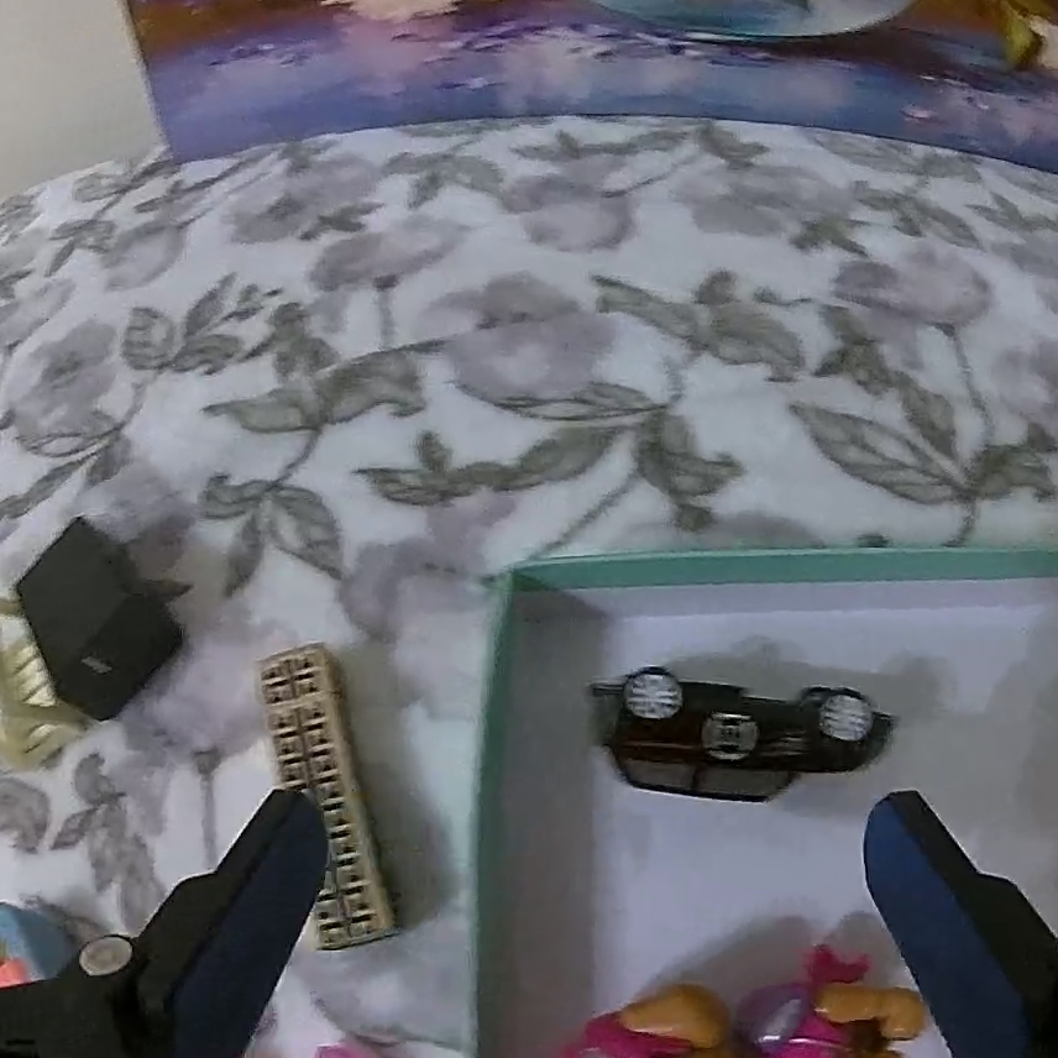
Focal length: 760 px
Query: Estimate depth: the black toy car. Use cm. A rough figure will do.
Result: 17 centimetres
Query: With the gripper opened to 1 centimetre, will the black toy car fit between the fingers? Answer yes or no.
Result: No
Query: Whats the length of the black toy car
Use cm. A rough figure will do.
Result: 7 centimetres
